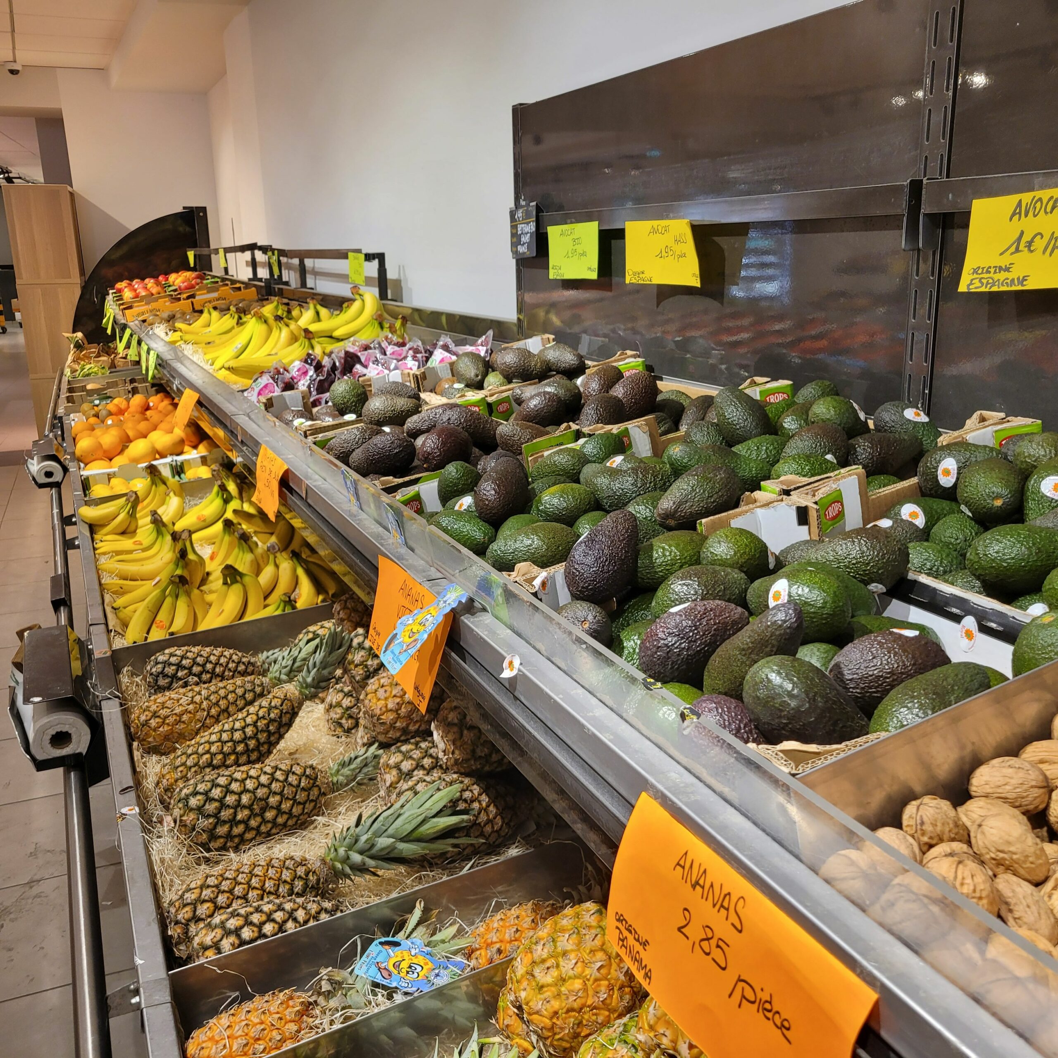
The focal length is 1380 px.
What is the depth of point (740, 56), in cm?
193.1
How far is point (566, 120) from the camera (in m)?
2.410
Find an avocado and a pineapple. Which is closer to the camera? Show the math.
Avocado: at (882, 664), depth ≈ 116.7 cm
Pineapple: at (255, 723), depth ≈ 180.9 cm
Comparison: 116.7 < 180.9
Closer: avocado
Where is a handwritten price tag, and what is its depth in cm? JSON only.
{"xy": [386, 619], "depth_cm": 139.3}
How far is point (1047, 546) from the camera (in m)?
1.288
